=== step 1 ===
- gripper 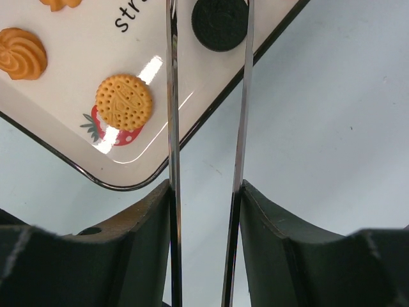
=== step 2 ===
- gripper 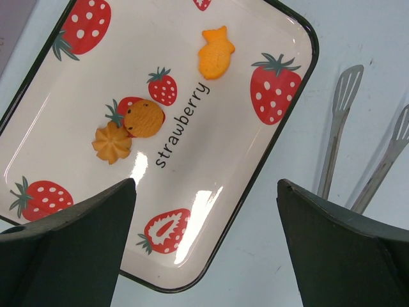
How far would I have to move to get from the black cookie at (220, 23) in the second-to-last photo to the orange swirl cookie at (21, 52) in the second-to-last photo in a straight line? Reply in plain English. That's roughly 162 mm.
